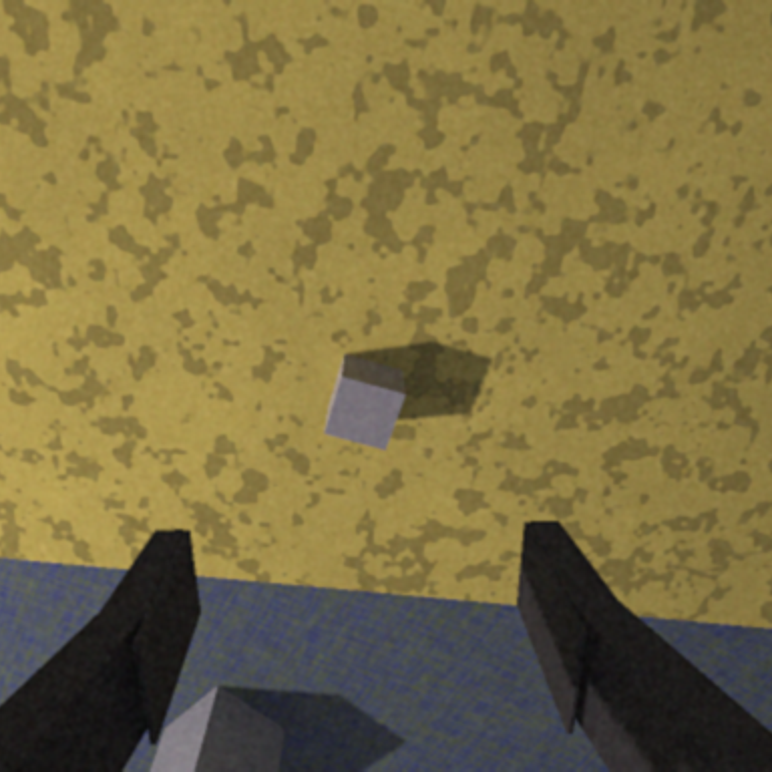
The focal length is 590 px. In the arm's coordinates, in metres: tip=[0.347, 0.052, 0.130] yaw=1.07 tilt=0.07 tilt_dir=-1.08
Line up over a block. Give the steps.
Block: pixel (364, 403)
Where the gripper would land: (363, 389)
Gap right in the image ≈ 0.000 m
Gap up in the image ≈ -0.006 m
Image right, in the arm's axes = (cos(yaw), sin(yaw)) = (cos(1.07), sin(1.07)) = (0.480, 0.877)
Image up, in the arm's axes = (-sin(yaw), cos(yaw)) = (-0.877, 0.480)
Move = gap right × image right + gap up × image up = 0.000 × (0.480, 0.877) + (-0.006) × (-0.877, 0.480) = (0.005, -0.003) m
New position = tip + move = (0.347, 0.052) + (0.005, -0.003) = (0.352, 0.049) m
Distance to move = √(0.005² + (-0.003)²) = 0.006 m
Lined up before moving (within 0.02 m)? 0.006 < 0.02, so yes
